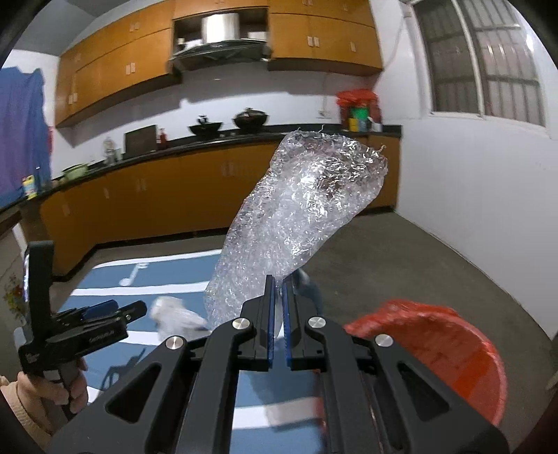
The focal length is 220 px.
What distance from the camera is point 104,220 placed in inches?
60.27

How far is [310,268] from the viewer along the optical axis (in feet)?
4.234

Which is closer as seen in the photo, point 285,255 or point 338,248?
point 285,255

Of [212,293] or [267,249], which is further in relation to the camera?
[212,293]

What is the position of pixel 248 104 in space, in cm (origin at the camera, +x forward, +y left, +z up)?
(187.7, 29.9, 122.8)

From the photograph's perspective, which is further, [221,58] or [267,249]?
[221,58]

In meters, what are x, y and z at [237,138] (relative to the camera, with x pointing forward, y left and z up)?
(1.522, 0.309, 0.683)

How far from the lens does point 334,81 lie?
1880 mm

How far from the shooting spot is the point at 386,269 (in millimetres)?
1185

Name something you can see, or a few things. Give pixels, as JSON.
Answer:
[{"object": "red basket", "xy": [450, 353]}]

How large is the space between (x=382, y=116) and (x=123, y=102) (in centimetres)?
279.9

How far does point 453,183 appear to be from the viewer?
1.158 metres

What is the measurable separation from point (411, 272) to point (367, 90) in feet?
6.137

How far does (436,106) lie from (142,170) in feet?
8.276

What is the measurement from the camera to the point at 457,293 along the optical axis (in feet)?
2.821

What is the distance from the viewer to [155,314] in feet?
0.881

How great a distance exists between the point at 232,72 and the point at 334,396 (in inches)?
93.26

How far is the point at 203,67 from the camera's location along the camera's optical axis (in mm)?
1626
